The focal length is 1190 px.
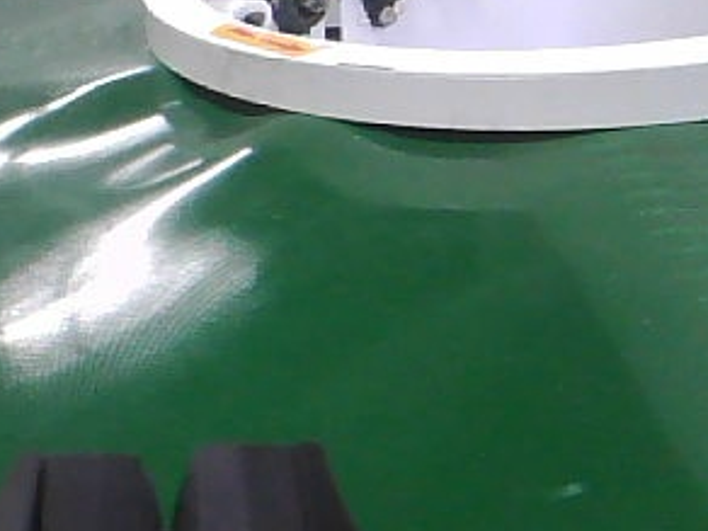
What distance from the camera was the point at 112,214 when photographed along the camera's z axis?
1.868 feet

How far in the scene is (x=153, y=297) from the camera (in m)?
0.492

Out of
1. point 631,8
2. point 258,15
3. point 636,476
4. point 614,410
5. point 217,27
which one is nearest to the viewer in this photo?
point 636,476

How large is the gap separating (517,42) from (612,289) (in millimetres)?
717

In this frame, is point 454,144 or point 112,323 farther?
point 454,144

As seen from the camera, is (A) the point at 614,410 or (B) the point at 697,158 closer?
(A) the point at 614,410

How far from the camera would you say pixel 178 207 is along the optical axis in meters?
0.574

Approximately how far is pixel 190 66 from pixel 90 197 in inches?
6.41

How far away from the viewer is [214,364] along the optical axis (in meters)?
0.443

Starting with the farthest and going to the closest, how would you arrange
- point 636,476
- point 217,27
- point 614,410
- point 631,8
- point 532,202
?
1. point 631,8
2. point 217,27
3. point 532,202
4. point 614,410
5. point 636,476

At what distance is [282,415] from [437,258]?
130 millimetres

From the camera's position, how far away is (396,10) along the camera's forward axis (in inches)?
43.45

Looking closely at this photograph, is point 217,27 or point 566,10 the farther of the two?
point 566,10

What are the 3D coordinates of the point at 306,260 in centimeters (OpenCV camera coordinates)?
(-2.0, -0.2, 51.7)

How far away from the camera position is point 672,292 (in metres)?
0.481

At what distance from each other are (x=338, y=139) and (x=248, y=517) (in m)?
0.548

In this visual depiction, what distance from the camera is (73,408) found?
420 millimetres

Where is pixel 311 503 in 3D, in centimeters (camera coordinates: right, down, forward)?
(-0.4, 2.1, 10.7)

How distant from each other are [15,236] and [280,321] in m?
0.159

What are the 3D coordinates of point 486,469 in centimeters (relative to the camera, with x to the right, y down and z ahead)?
(4.0, 6.3, 38.5)

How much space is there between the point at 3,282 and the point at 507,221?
0.735ft

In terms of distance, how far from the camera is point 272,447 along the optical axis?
0.114m

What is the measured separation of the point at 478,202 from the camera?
0.564 meters
